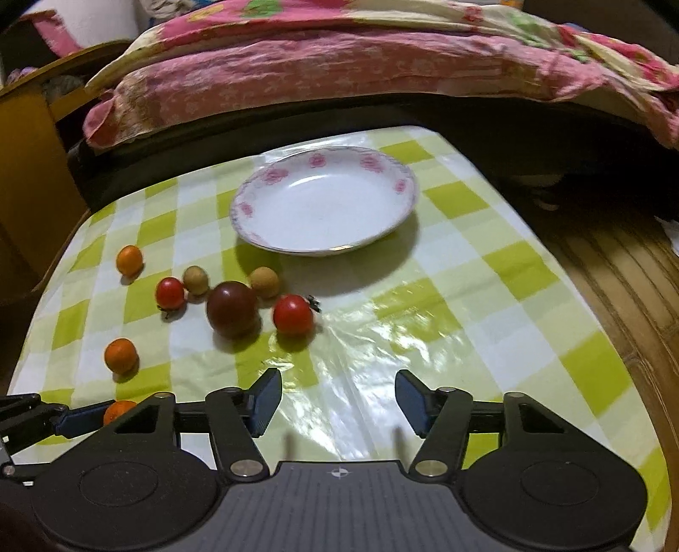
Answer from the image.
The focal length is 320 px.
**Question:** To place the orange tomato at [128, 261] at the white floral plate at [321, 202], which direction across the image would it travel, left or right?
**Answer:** Right.

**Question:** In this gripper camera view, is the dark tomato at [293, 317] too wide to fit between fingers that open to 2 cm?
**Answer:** Yes.

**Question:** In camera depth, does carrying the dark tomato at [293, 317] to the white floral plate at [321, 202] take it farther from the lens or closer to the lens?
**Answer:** Farther.

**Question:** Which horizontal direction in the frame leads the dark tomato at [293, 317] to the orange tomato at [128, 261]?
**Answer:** Left.

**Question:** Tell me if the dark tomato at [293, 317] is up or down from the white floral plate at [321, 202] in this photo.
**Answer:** Down.

